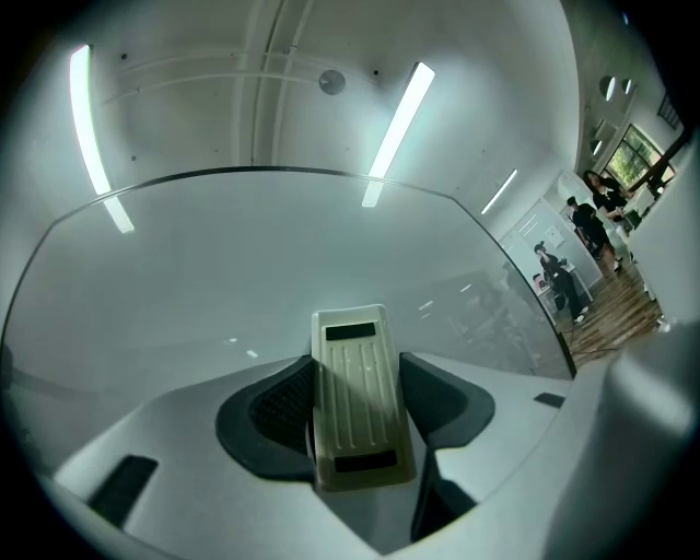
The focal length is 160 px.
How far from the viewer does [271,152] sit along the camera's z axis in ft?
4.734

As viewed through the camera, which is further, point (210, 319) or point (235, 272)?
point (235, 272)

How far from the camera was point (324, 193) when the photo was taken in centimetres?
25.1

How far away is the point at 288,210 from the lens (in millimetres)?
199

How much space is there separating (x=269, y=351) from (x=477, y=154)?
4.634m

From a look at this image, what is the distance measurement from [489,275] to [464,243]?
0.085 metres

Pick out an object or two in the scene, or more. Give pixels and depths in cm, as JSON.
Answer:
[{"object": "eraser", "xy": [354, 383], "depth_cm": 8.0}]

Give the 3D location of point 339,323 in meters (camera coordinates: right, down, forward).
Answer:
(-0.007, 0.027, 0.095)

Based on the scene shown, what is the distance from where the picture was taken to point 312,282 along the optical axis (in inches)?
5.85

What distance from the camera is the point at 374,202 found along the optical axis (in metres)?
0.280

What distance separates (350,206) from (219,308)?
0.222 metres

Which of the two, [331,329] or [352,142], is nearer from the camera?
[331,329]

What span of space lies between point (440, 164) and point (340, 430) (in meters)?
3.822

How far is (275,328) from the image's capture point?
11.5 cm

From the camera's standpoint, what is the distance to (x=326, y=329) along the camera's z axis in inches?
3.70

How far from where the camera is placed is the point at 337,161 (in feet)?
6.578

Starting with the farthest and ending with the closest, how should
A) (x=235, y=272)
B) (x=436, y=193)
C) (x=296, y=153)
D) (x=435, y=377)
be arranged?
(x=296, y=153) > (x=436, y=193) > (x=235, y=272) > (x=435, y=377)

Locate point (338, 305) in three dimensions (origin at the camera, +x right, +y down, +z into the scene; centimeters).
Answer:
(-1.1, 2.5, 14.2)
